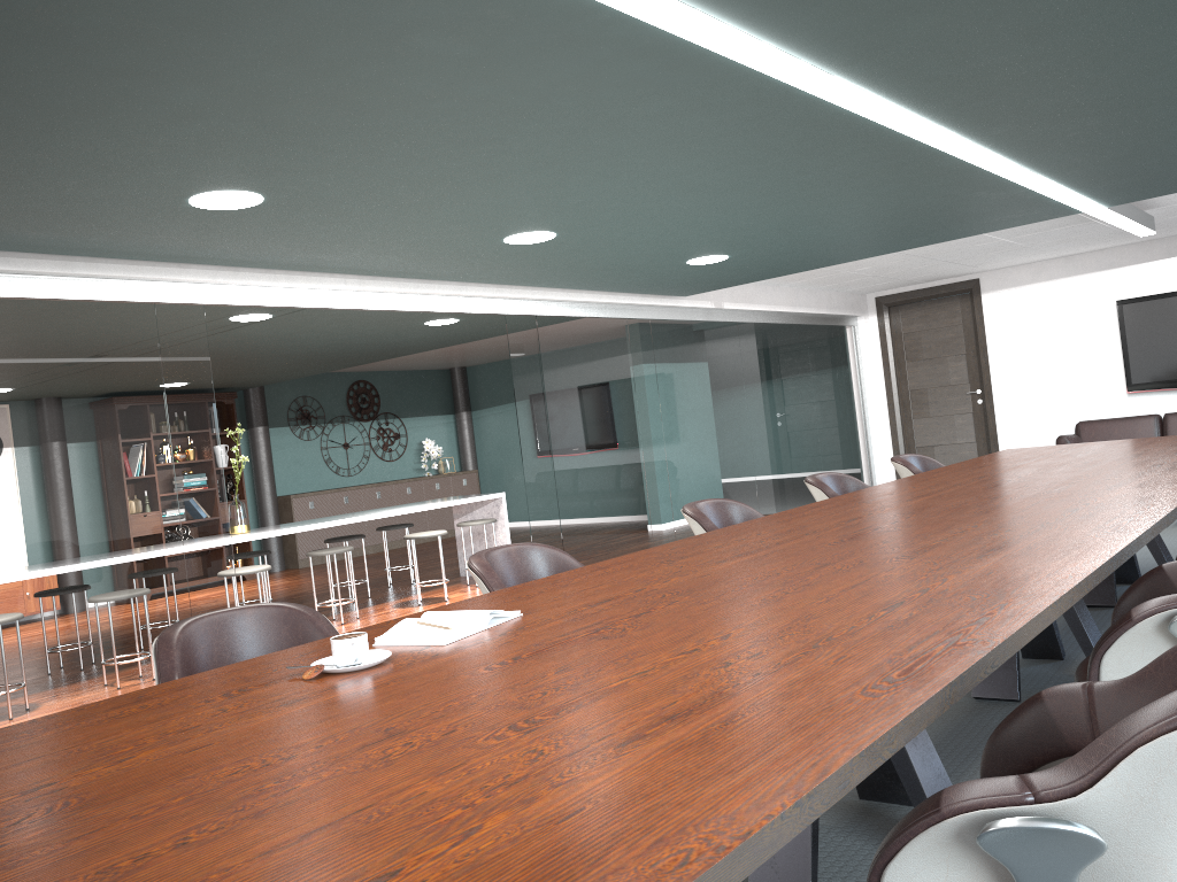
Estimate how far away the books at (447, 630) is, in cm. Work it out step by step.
Opposite edges: (374, 646), (521, 612)
Physical span ≈ 31.4 cm
Span in the image = √((521 - 374)² + (646 - 612)²) = 151 px
Focal length ≈ 1020 px
Depth = focal length × physical span / span in the image = 1020 × 31.4 / 151 = 212.1 cm
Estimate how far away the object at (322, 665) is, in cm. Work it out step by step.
Opposite edges: (287, 666), (361, 664)
Physical span ≈ 13.3 cm
Span in the image = √((361 - 287)² + (666 - 664)²) = 74 px
Depth = focal length × physical span / span in the image = 1020 × 13.3 / 74 = 183.3 cm
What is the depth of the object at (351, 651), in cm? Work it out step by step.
Opposite edges: (314, 666), (388, 650)
Physical span ≈ 13.9 cm
Span in the image = √((388 - 314)² + (666 - 650)²) = 76 px
Depth = focal length × physical span / span in the image = 1020 × 13.9 / 76 = 186.6 cm
